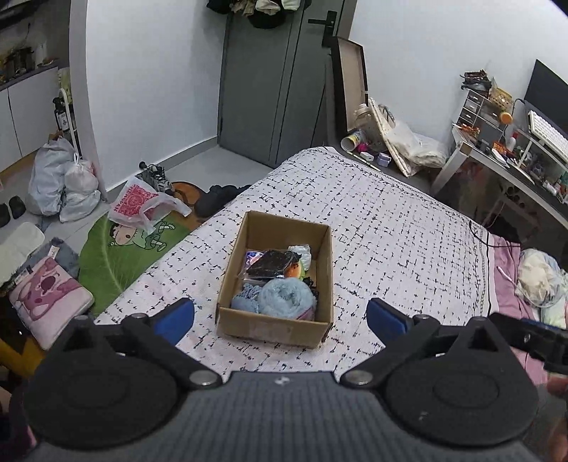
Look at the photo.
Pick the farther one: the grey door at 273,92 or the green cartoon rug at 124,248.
The grey door
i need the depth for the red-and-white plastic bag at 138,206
About 1048 mm
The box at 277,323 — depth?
About 323 mm
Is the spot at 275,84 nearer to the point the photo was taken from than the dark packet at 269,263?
No
